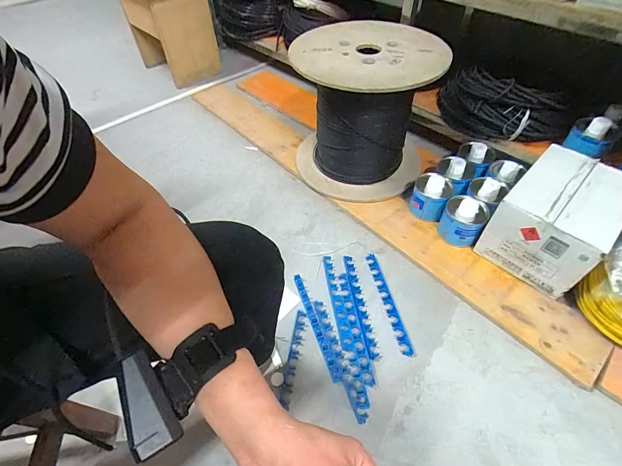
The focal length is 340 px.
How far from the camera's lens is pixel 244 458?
0.769 ft

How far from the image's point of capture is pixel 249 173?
108.8 cm

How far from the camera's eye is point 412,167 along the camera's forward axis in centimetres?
98.4

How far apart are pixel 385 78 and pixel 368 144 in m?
0.182

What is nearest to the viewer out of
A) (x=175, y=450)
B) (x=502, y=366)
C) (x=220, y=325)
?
(x=220, y=325)

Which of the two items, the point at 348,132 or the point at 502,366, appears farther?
the point at 348,132

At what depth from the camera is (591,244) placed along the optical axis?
63.9 cm

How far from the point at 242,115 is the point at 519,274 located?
3.421 ft

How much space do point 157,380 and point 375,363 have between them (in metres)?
0.524

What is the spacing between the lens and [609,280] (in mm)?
634

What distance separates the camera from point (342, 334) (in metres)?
0.716

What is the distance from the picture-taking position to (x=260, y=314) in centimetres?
41.1

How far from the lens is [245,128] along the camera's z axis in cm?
121.6

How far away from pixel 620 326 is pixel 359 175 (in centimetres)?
65.7

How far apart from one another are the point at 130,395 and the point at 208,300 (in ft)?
0.267

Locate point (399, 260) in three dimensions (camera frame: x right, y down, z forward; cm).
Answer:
(21.8, 6.9, 83.5)

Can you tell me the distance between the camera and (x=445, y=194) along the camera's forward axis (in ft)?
2.805

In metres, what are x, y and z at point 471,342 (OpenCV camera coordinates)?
(0.338, 0.231, 0.710)

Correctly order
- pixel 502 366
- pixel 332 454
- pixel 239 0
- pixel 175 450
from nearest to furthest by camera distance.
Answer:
1. pixel 332 454
2. pixel 175 450
3. pixel 502 366
4. pixel 239 0

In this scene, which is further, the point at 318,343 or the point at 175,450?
the point at 318,343

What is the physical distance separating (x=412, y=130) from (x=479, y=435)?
89.3 cm

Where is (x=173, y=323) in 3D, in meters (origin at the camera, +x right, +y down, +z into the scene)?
(-0.105, 0.069, 0.257)

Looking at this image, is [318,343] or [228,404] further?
[318,343]
